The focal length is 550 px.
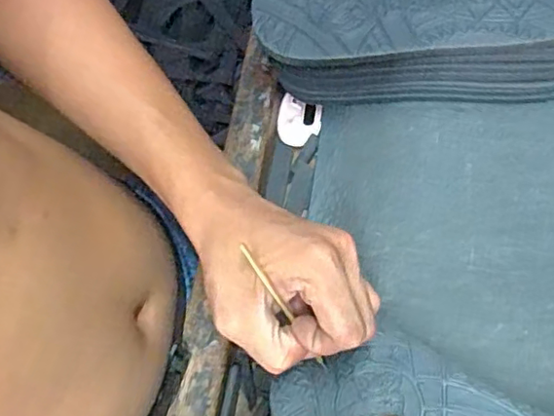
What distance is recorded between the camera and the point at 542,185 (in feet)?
1.329

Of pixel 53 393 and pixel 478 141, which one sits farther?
pixel 478 141

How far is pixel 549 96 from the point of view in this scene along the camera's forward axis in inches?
16.32

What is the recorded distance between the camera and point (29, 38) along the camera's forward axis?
0.372 meters

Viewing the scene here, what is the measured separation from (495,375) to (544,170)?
0.518 ft

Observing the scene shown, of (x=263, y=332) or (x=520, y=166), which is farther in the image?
(x=520, y=166)

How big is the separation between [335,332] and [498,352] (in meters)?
0.151

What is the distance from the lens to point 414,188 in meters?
0.426

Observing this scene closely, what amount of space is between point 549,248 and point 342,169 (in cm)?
16.9

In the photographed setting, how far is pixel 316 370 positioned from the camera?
35.7 centimetres

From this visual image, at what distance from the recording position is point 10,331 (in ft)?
0.976

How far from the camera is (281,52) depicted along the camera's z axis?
390 millimetres

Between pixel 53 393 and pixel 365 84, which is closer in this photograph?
pixel 53 393

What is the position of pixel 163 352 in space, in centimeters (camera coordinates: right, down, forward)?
(-7.0, 9.1, 39.8)

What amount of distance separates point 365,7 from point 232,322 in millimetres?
236

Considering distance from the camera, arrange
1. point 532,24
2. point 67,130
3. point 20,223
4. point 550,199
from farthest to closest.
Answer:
1. point 67,130
2. point 550,199
3. point 532,24
4. point 20,223

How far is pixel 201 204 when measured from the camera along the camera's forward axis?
13.84 inches

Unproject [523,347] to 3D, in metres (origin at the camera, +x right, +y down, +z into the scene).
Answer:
(0.171, 0.096, 0.375)

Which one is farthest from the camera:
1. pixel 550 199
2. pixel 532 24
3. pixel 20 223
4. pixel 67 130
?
pixel 67 130

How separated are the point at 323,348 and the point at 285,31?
0.220m

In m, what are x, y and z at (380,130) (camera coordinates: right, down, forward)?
(0.086, -0.064, 0.446)

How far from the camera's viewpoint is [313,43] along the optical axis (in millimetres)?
387

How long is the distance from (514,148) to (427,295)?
5.43 inches
